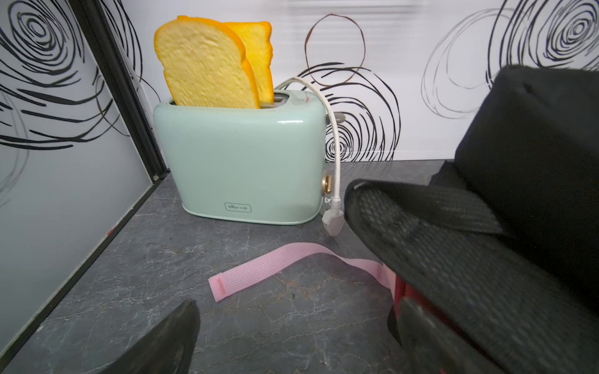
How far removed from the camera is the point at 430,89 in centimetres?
45.8

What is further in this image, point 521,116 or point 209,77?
point 209,77

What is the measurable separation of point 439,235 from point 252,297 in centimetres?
19.8

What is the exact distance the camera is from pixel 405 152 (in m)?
0.527

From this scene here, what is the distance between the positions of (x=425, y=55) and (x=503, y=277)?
45.4cm

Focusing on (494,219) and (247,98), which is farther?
(247,98)

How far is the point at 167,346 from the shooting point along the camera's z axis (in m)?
0.072

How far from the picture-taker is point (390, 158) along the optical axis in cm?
53.2

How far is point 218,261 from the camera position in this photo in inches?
10.89

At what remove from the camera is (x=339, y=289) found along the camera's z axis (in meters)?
0.245

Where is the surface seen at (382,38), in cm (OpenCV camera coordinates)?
(16.6, -27.6, 41.1)

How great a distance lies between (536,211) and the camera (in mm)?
131

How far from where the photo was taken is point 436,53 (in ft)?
1.391

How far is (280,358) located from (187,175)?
231 millimetres

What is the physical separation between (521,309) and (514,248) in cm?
5.2

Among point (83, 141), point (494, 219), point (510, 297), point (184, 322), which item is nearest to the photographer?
point (184, 322)

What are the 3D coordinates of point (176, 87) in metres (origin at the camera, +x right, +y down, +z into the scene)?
(-0.144, -0.113, 0.248)
